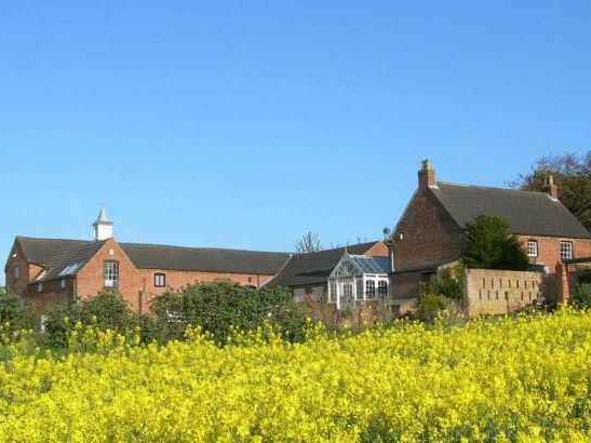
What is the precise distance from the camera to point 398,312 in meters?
40.5

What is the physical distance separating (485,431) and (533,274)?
3387cm

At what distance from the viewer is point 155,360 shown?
54.8 ft

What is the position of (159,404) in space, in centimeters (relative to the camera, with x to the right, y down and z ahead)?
(-141, 190, 1004)

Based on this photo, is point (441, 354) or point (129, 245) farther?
point (129, 245)

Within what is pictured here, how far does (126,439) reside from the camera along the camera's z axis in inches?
360

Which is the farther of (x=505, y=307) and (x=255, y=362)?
(x=505, y=307)

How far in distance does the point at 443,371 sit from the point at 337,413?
7.87ft

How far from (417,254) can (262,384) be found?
41.8 meters

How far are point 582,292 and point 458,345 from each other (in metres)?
17.3

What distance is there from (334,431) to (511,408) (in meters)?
1.83

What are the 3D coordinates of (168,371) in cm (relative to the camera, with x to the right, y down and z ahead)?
(-187, 219, 1416)

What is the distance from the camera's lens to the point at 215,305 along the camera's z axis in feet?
76.2

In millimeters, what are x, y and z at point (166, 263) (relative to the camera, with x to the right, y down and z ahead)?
(-9053, 2931, 68164)

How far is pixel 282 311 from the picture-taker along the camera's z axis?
23.7 metres

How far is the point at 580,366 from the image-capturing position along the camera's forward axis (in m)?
11.4

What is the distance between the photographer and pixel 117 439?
9072 millimetres

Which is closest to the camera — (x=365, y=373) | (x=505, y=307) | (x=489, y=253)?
(x=365, y=373)

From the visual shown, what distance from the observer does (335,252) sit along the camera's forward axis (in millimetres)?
65892

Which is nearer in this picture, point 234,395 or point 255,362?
point 234,395

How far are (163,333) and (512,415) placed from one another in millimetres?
13810

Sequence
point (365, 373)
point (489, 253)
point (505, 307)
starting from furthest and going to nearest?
point (489, 253) > point (505, 307) > point (365, 373)

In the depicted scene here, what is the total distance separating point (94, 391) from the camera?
12430 millimetres
